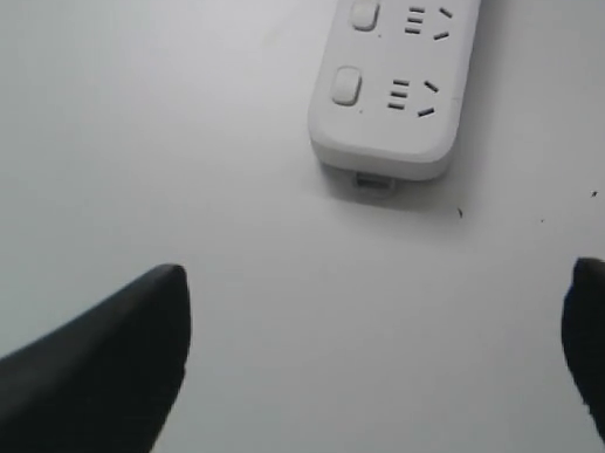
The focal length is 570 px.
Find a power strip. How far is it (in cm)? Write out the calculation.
Pixel: (386, 104)
Edges: (332, 28), (470, 53)
Apparent size = sqrt((470 - 332)^2 + (53 - 28)^2) = 140 px
Actual size ≈ 7.0 cm
Depth = focal length * actual size / apparent size = 570 * 7.0 / 140 = 28.5 cm
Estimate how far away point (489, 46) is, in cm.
31.3
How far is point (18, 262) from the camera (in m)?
0.28
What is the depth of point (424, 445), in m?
0.24
